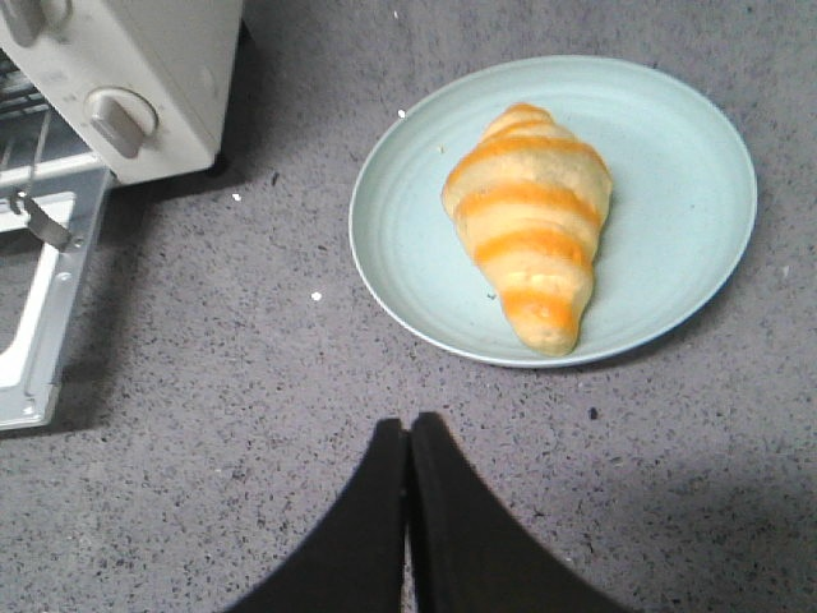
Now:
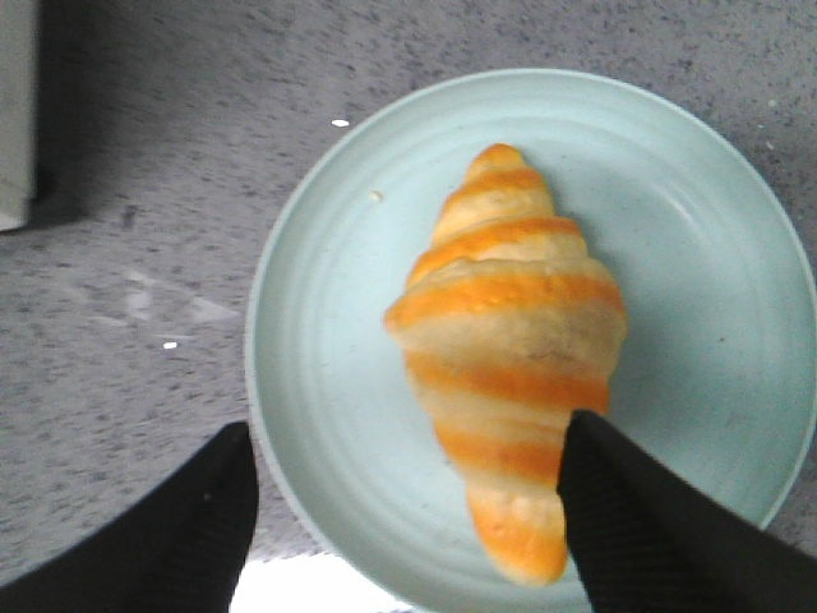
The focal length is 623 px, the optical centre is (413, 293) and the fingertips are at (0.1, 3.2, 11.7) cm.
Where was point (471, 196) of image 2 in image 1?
[501, 118]
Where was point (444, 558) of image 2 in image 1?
[489, 349]
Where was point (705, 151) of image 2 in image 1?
[662, 92]
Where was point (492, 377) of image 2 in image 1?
[510, 190]
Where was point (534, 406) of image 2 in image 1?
[540, 206]
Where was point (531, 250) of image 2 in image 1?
[538, 131]
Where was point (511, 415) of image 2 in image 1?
[524, 215]
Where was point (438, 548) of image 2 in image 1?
[484, 345]
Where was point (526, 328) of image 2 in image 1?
[533, 160]
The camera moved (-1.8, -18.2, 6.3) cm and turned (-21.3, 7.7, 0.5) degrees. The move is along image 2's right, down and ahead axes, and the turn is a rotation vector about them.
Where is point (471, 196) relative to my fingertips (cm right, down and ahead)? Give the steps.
In image 1: (501, 118)
Lens distortion: small
Without the rotation = (501, 118) rotated by (21.3, -7.7, -0.5) degrees = (422, -173)
Disparity in y = -173 - 196 = -369 px
Pixels from centre = -173 - 293 = -466 px
Depth = (focal length * move down - pixels from centre * move ahead) / disparity = (623 * (-18.2) - (-466) * 6.3) / (-369) = (-11338.6 - (-2935.8)) / (-369) = -8402.8 / (-369) = 22.8 cm
Right of the camera = (x - centre x) * depth / focal length = (471 - 413) * 22.8 / 623 = 2.1 cm
Down from the camera = (y - centre y) * depth / focal length = (196 - 293) * 22.8 / 623 = -3.5 cm
From the fingertips = (right, down, depth) - fingertips = (2.1, -3.5, 22.8) - (0.1, 3.2, 11.7) = (2.0, -6.7, 11.1) cm
Would the fingertips close on that exact spot? no
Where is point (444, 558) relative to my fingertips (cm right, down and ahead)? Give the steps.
In image 1: (489, 349)
Lens distortion: small
Without the rotation = (489, 349) rotated by (21.3, -7.7, -0.5) degrees = (405, 112)
Disparity in y = 112 - 558 = -446 px
Pixels from centre = 112 - 293 = -181 px
Depth = (focal length * move down - pixels from centre * move ahead) / disparity = (623 * (-18.2) - (-181) * 6.3) / (-446) = (-11338.6 - (-1140.3)) / (-446) = -10198.3 / (-446) = 22.9 cm
Right of the camera = (x - centre x) * depth / focal length = (444 - 413) * 22.9 / 623 = 1.1 cm
Down from the camera = (y - centre y) * depth / focal length = (558 - 293) * 22.9 / 623 = 9.7 cm
From the fingertips = (right, down, depth) - fingertips = (1.1, 9.7, 22.9) - (0.1, 3.2, 11.7) = (1.0, 6.5, 11.2) cm
Would the fingertips close on that exact spot? no
